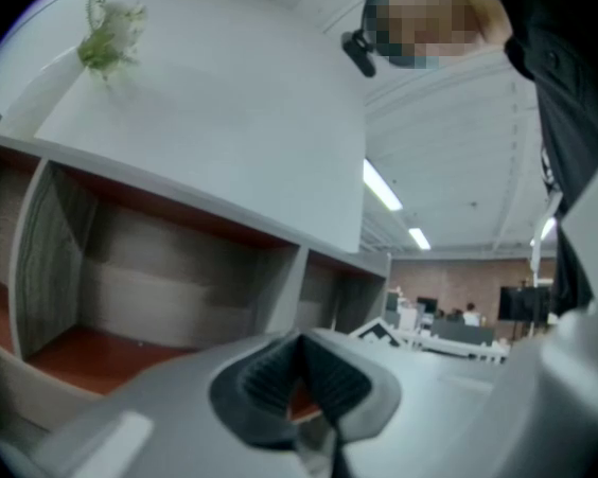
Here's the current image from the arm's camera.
Question: Estimate how far from the lens pixel (268, 281) is. [cm] Return JSON.
Answer: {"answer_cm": 23.1}

Question: Estimate how far from the lens pixel (431, 228) is. [cm] Return JSON.
Answer: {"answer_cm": 298.5}

Question: Estimate how far from the lens pixel (327, 303) is. [cm] Return JSON.
Answer: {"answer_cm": 39.4}

Question: Estimate how far from the lens pixel (250, 284) is. [cm] Return JSON.
Answer: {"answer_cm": 27.8}

Question: Estimate how far from the lens pixel (203, 190) is. [cm] Return JSON.
Answer: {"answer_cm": 24.6}

Question: Estimate how far from the lens pixel (442, 299) is. [cm] Return JSON.
Answer: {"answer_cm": 324.4}

Question: Along the viewing direction, how far away is pixel (215, 295) in cm? Return JSON.
Answer: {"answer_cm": 24.1}

Question: What's the distance between pixel (431, 228) and pixel (327, 303) in cm? Return JSON.
Answer: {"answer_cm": 388.9}

